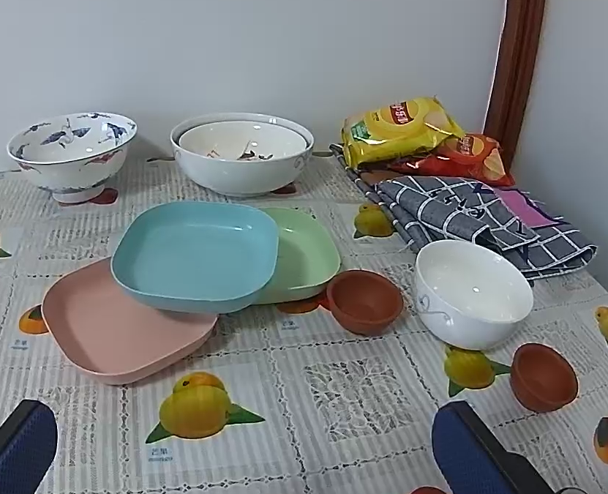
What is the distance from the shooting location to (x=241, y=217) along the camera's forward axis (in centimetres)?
43.7

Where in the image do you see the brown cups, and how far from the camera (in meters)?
[363,300], 0.426 meters

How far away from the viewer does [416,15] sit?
69.1 cm

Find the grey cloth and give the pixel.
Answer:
(481, 214)

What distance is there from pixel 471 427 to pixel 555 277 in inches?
20.36

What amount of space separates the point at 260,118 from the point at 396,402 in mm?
484

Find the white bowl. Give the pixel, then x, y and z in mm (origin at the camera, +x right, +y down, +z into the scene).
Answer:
(473,291), at (175, 43, 439)

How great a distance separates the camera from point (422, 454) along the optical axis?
0.306 meters

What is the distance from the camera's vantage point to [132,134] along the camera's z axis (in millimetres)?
537

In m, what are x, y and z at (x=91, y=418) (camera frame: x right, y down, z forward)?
(-0.156, 0.128, 0.291)

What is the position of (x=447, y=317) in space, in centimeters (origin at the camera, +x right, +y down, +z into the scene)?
(12.3, 5.8, 36.8)

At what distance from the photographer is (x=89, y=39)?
558 millimetres

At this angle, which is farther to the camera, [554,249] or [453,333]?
[554,249]

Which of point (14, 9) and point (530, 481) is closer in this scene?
point (530, 481)

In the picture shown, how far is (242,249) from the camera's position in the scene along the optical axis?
41.6 cm

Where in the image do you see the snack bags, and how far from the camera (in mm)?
(400, 130), 651 mm

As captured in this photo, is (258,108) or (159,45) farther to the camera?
(258,108)

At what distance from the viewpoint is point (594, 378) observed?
38.5 cm

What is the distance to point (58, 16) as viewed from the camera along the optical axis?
522mm

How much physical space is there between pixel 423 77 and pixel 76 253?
64.6 centimetres

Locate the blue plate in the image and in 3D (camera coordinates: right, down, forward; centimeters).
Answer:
(195, 255), at (-10.1, 0.7, 41.3)

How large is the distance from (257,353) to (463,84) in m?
0.679
